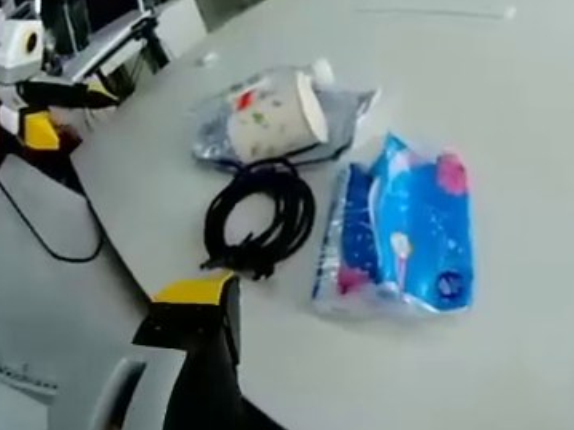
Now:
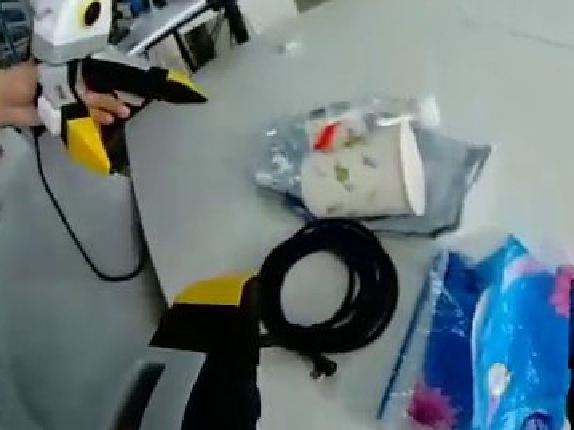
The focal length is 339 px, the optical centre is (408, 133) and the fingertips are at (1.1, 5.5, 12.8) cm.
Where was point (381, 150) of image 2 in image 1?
[285, 94]
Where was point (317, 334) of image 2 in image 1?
[255, 251]
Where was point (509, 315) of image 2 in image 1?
[401, 196]
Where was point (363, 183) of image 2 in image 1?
[275, 119]
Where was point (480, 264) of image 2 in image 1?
[372, 167]
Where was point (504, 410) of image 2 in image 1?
[414, 271]
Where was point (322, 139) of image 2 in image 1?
[242, 102]
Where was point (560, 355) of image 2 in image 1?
[458, 225]
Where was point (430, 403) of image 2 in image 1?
[353, 280]
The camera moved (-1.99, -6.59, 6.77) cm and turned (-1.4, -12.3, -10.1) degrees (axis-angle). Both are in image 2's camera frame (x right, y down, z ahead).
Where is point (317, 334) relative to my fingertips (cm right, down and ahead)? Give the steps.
In image 1: (255, 251)
Lens distortion: too large to triangulate
Depth by eye ≈ 18.6 cm
Right of the camera ≈ -5.9 cm
Down from the camera ≈ 13.1 cm
Offset = (right, down, depth) - fingertips = (-5.9, 13.1, 18.6) - (1.1, 5.5, 12.8) = (-7.0, 7.6, 5.8) cm
Between the fingers? no
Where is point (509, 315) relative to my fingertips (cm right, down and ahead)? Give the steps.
In image 1: (401, 196)
Lens distortion: too large to triangulate
Depth by eye ≈ 17.3 cm
Right of the camera ≈ 6.0 cm
Down from the camera ≈ 10.8 cm
Offset = (right, down, depth) - fingertips = (6.0, 10.8, 17.3) - (1.1, 5.5, 12.8) = (4.9, 5.3, 4.5) cm
Between the fingers? no
